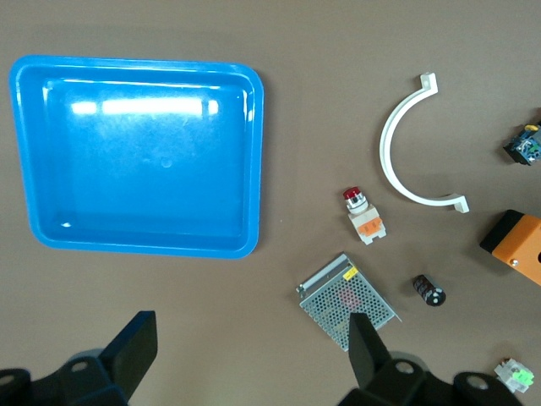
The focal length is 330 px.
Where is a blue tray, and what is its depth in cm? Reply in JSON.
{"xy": [139, 151], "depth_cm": 46.9}
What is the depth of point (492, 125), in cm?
45.2
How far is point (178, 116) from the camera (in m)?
0.455
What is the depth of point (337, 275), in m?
0.468
